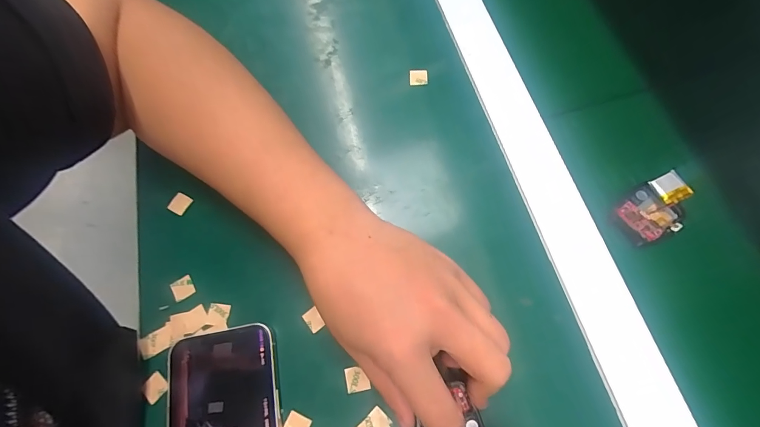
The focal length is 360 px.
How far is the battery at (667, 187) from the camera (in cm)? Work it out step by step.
Endpoints: (647, 182), (693, 192)
Actual size ≈ 3.4 cm
Size in pixels = √((693 − 647)² + (192 − 182)²) = 47 px
Distance = focal length × actual size ÷ size in pixels = 360 × 3.4 ÷ 47 = 26.0 cm
